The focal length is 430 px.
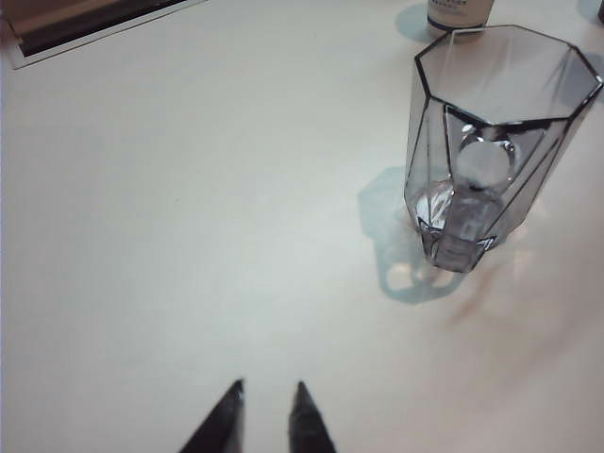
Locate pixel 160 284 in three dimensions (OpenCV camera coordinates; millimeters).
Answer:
(-90, 34, 258)

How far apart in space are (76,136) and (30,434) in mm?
229

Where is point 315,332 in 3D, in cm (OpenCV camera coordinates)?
(0.3, 5.7, 23.3)

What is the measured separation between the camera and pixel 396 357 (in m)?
0.22

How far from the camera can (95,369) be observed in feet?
0.75

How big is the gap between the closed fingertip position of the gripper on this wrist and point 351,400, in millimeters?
128

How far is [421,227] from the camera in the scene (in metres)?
0.25

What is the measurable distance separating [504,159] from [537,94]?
7.7 centimetres

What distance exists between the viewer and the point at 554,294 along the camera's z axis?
0.24m

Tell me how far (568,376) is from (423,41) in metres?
0.31

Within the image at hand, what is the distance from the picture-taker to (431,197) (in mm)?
217

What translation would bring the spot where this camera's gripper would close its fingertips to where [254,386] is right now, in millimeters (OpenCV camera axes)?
(-19, 43, 123)

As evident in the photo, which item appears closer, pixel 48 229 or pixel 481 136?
pixel 481 136

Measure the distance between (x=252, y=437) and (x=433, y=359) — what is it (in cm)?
9.8

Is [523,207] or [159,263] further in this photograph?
[159,263]

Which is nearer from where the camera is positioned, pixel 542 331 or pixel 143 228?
pixel 542 331

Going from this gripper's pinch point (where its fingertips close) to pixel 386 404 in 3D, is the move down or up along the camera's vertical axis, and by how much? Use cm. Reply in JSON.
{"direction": "down", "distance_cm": 4.8}

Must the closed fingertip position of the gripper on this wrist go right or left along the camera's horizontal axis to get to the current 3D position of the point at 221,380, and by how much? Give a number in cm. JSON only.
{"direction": "left", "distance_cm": 3.6}

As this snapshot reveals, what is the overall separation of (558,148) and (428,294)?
10.0 centimetres

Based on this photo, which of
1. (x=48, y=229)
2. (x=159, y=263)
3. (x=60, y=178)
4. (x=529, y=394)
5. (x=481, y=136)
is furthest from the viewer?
(x=60, y=178)

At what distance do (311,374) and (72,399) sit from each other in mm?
123

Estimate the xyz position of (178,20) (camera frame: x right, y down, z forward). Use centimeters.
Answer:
(-13.8, -21.9, 45.5)

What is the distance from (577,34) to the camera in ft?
1.28

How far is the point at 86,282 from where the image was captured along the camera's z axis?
262 mm

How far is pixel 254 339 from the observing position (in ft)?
0.77

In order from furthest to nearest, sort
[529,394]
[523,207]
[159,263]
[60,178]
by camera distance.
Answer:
[60,178]
[159,263]
[523,207]
[529,394]

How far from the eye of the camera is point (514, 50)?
0.22m
